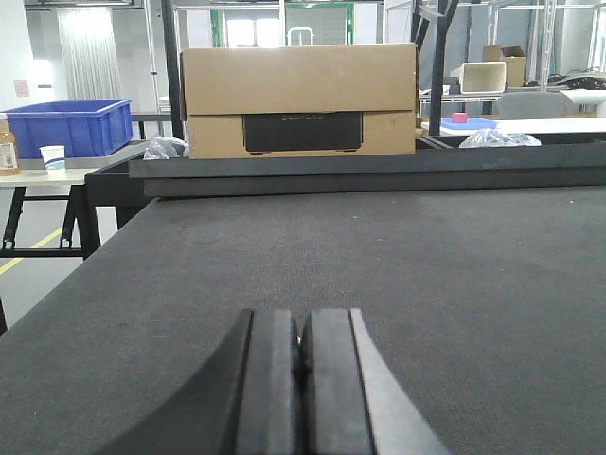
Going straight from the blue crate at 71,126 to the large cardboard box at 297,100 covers 0.997 metres.
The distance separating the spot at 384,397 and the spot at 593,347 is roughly 0.420 metres.
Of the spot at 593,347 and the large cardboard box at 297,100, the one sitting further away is the large cardboard box at 297,100.
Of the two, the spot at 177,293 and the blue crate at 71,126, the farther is the blue crate at 71,126.
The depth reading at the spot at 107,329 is 0.470 metres.
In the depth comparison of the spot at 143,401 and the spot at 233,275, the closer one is the spot at 143,401.
